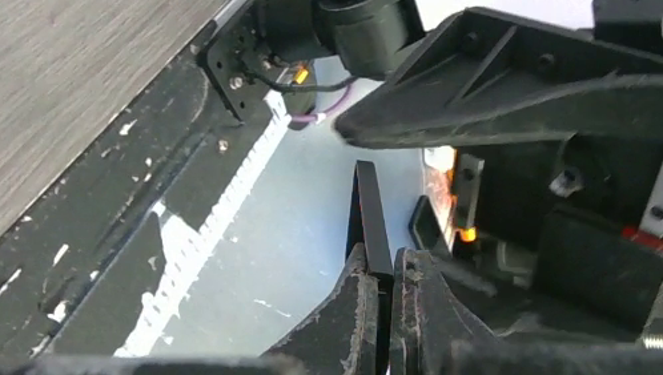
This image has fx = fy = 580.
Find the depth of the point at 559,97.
~0.169 m

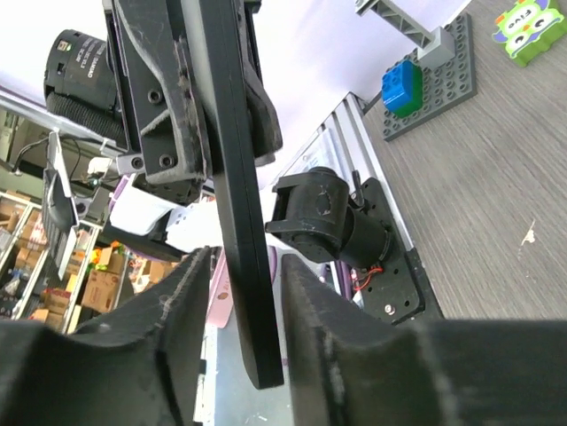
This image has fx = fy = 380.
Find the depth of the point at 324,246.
~0.390 m

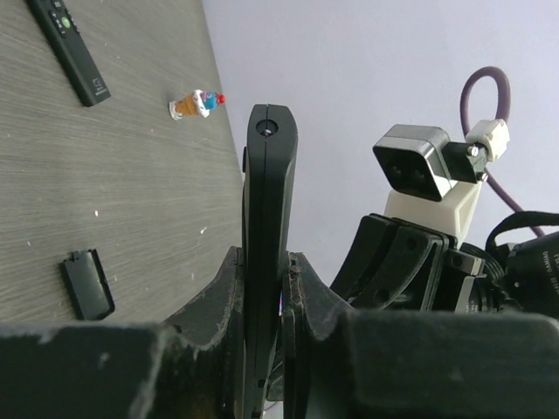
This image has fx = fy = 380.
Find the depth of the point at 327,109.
~0.837 m

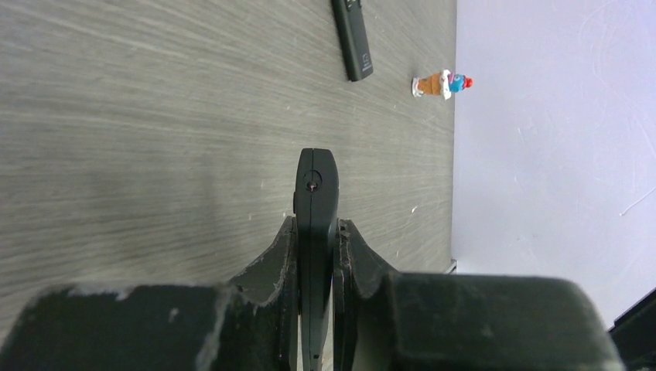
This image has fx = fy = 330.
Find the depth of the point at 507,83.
~0.716 m

